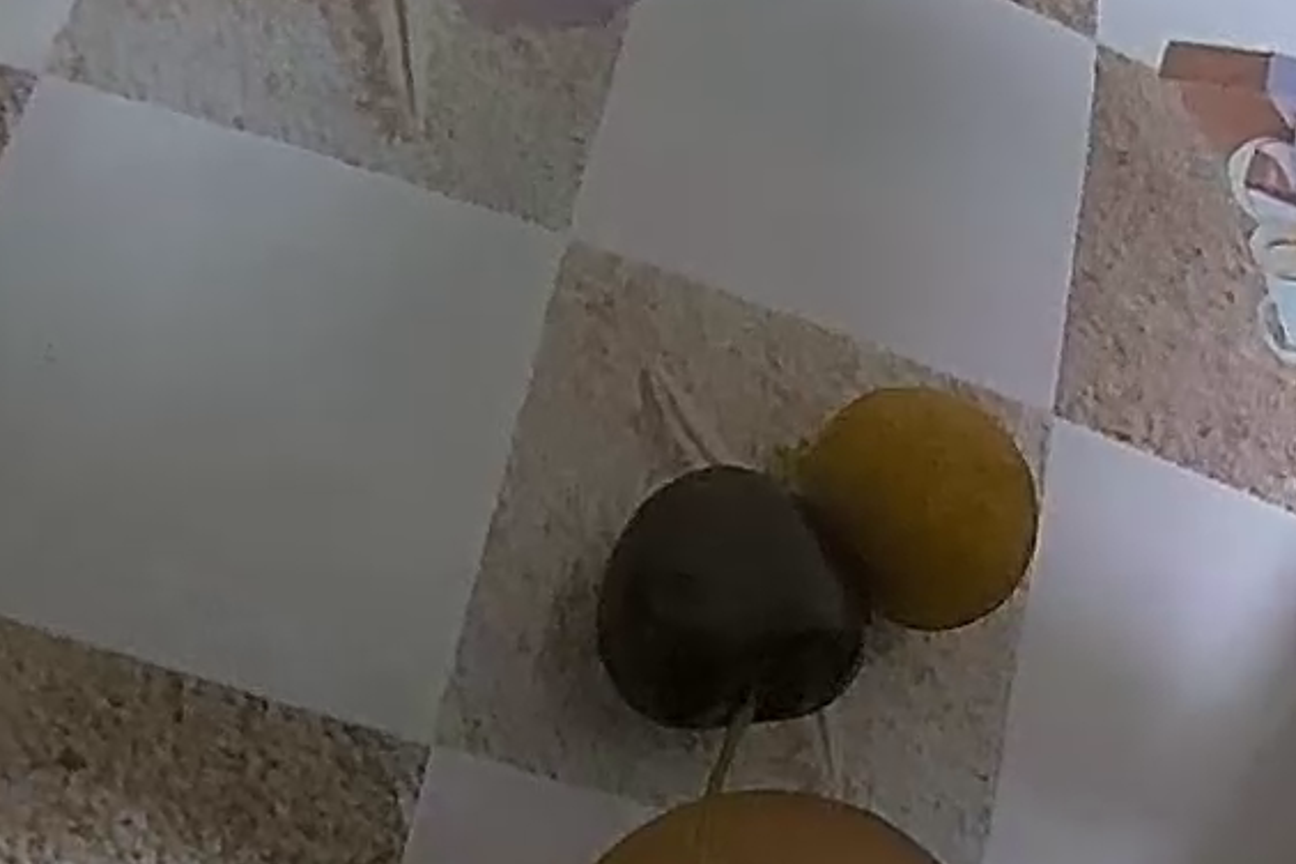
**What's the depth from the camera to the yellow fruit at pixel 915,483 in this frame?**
about 14.3 centimetres

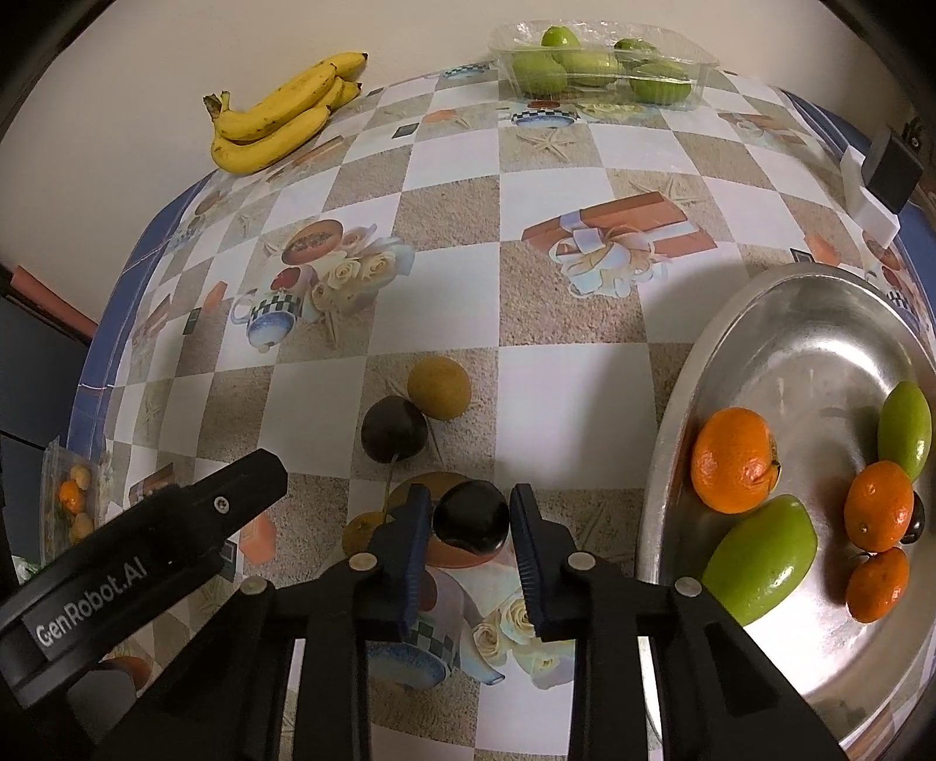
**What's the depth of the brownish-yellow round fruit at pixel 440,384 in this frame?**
about 13.4 centimetres

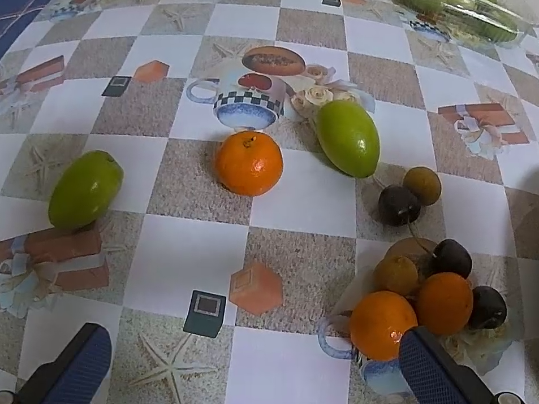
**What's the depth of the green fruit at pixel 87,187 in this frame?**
about 18.7 centimetres

